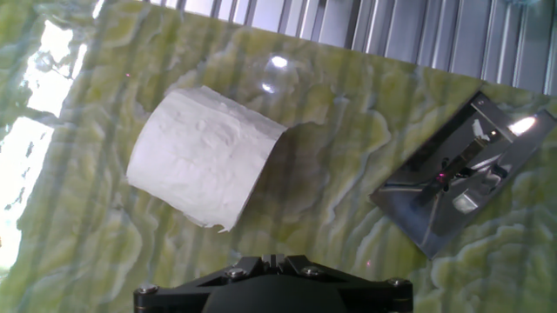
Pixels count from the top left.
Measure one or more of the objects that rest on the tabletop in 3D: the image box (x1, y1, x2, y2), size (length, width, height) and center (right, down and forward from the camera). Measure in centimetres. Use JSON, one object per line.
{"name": "white toilet paper roll", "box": [126, 86, 286, 231], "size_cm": [11.6, 10.6, 9.9], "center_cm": [-6.8, 0.1, 38.7]}

